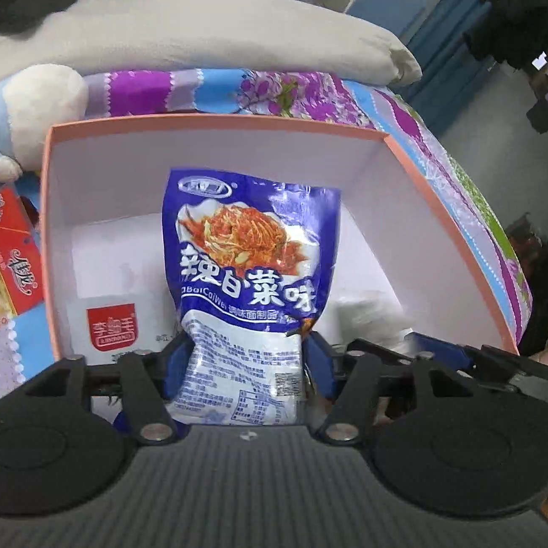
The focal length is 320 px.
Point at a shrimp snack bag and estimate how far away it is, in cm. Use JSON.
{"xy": [251, 246], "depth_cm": 16.5}
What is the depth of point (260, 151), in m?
0.270
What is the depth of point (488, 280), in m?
0.450
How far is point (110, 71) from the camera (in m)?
0.320
